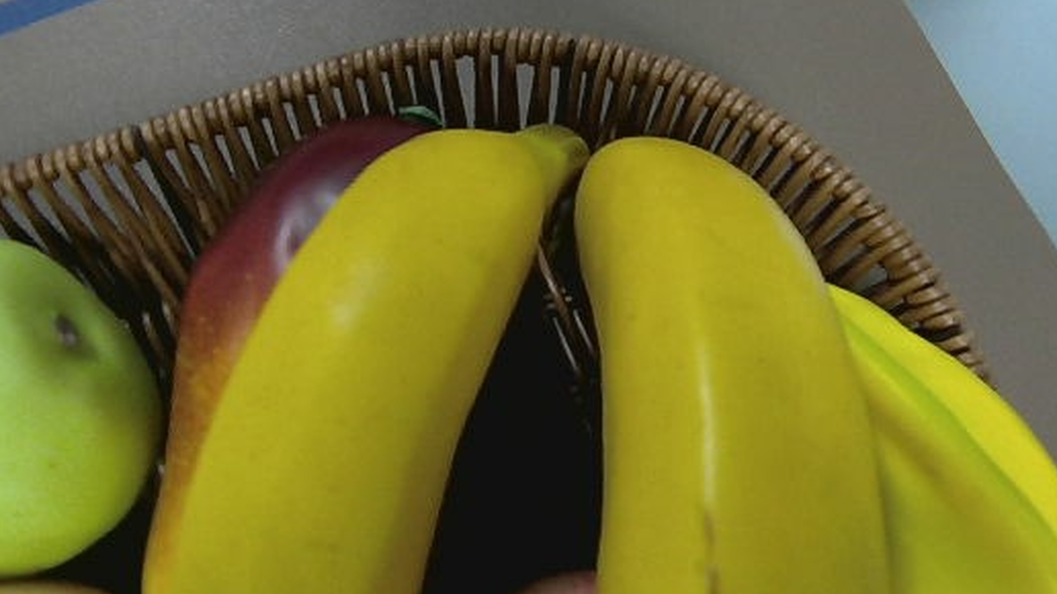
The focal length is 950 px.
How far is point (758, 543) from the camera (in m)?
0.130
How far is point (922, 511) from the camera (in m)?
0.161
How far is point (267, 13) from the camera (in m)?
0.281
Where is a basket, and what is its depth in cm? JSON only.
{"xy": [123, 205], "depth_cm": 23.0}
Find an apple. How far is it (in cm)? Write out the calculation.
Location: (23, 416)
Opposite edges: (23, 244), (23, 574)
Apparent size = 574 - 244 = 330 px
Actual size: about 6.7 cm
Depth = focal length * actual size / apparent size = 950 * 6.7 / 330 = 19.3 cm
